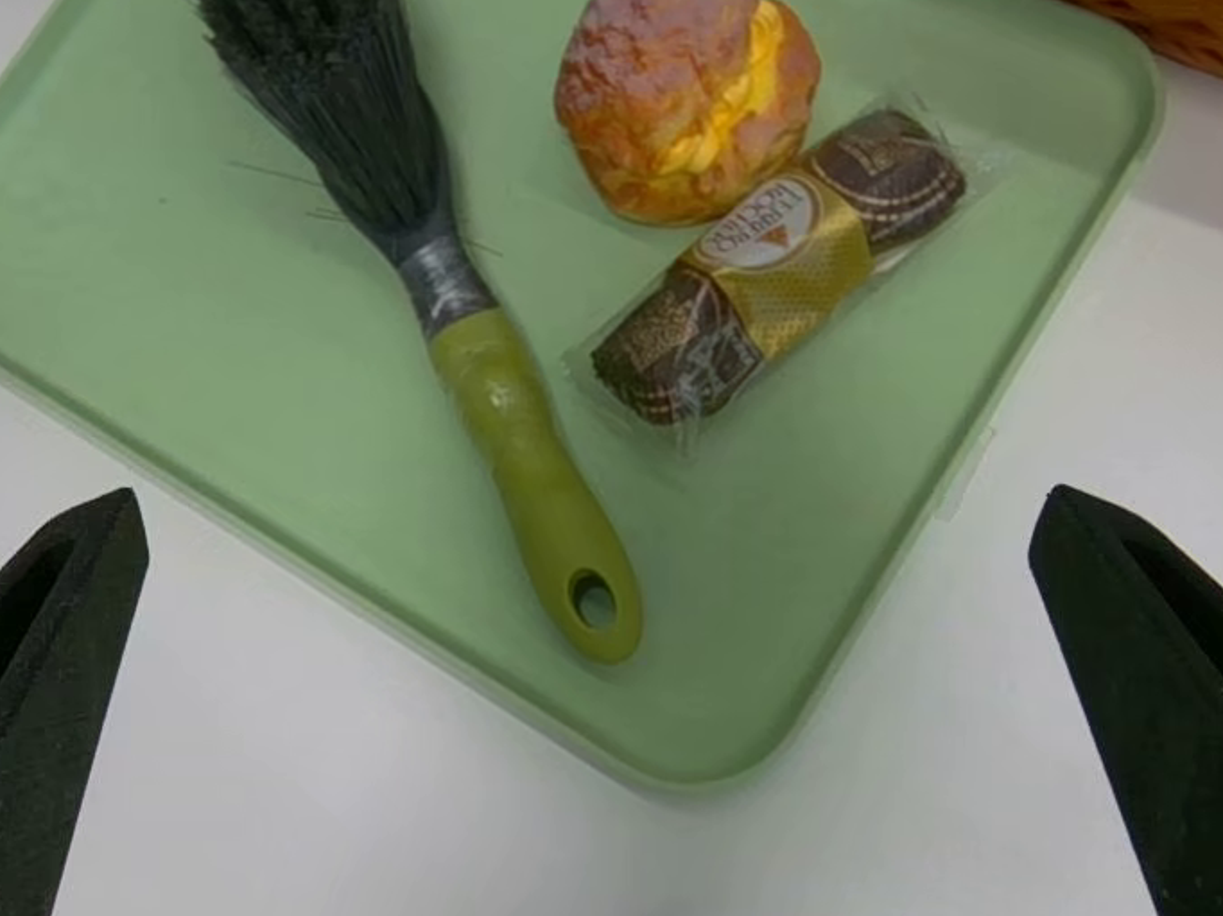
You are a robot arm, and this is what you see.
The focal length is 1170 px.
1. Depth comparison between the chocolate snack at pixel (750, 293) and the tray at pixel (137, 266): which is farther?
tray
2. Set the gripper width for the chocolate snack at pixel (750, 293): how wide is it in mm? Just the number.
41
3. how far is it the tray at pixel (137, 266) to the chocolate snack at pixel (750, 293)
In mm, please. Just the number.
225
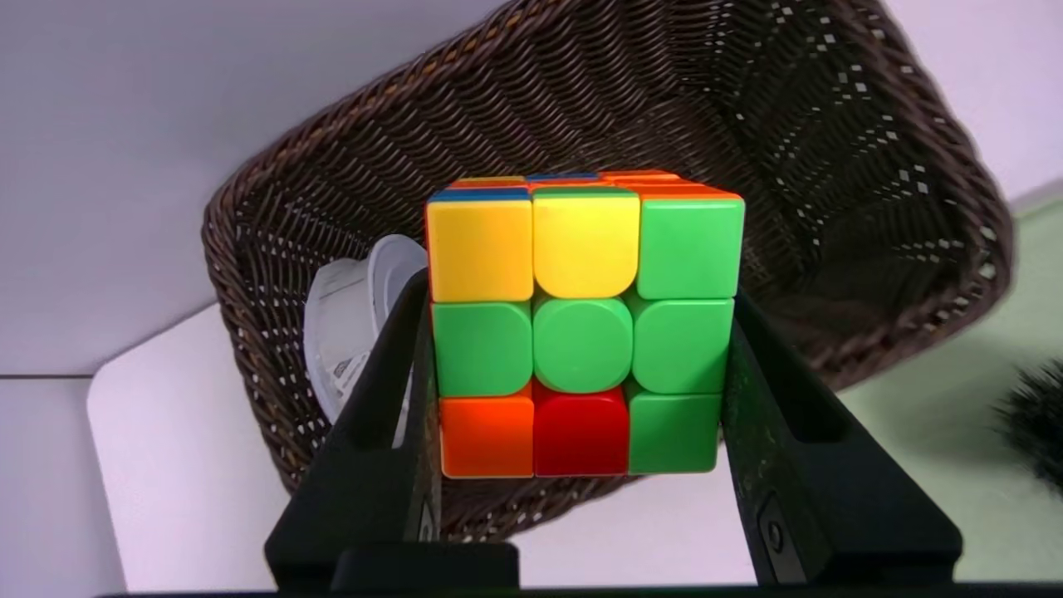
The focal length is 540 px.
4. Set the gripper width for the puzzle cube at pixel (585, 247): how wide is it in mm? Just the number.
20
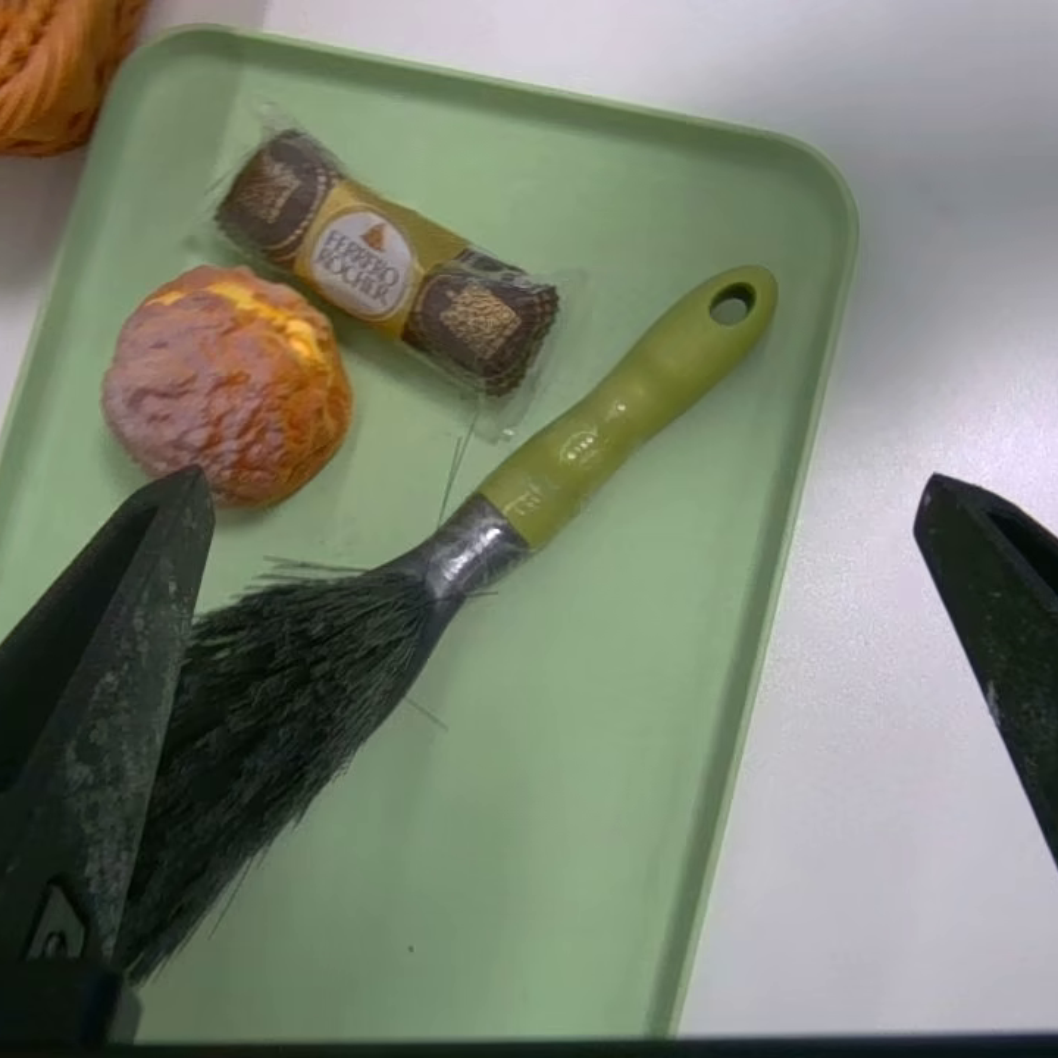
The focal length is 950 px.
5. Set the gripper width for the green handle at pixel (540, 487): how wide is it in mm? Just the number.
24
